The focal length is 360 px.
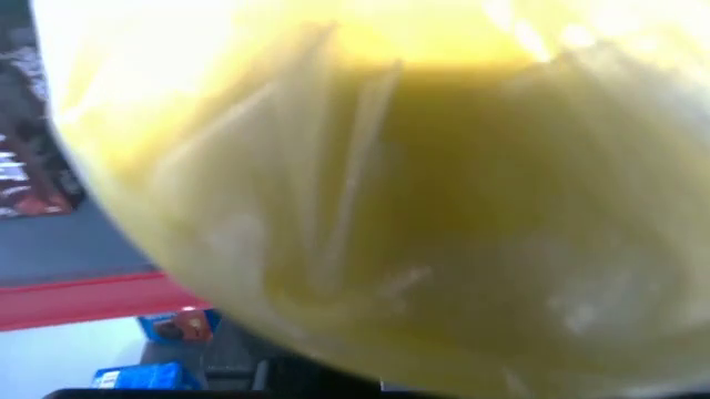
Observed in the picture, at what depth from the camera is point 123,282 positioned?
304 millimetres

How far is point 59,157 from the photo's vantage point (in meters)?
0.339

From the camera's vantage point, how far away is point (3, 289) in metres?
0.295

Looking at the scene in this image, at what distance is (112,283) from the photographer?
30.3cm
